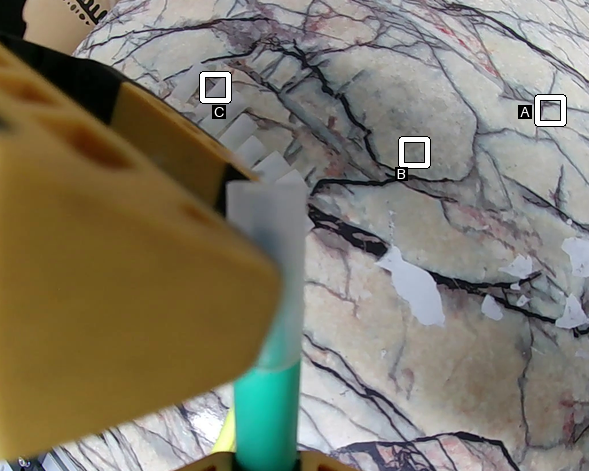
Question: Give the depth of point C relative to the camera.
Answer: Roughly 29.4 centimeters from the viewpoint.

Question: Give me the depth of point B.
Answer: Looks like 23.2 centimeters.

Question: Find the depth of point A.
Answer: Looks like 21.2 centimeters.

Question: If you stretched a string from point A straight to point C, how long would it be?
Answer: Best guess: 26.0 centimeters.

